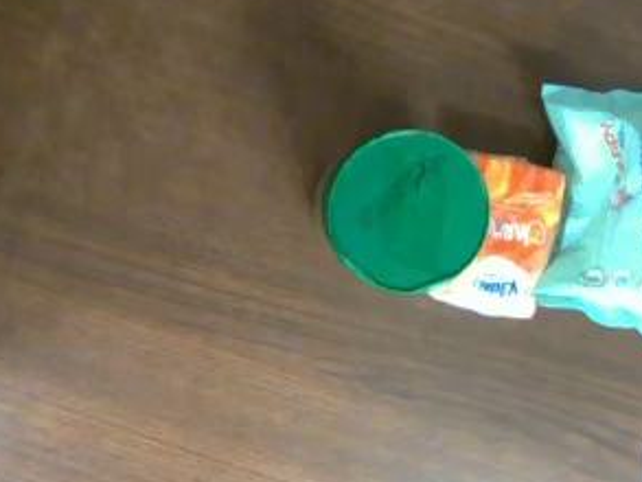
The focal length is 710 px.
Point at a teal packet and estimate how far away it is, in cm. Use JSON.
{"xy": [621, 128], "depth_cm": 33.7}
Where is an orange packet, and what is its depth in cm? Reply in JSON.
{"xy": [489, 290], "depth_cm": 34.4}
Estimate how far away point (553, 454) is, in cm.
37.5
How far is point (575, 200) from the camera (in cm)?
34.3
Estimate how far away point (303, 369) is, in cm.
37.0
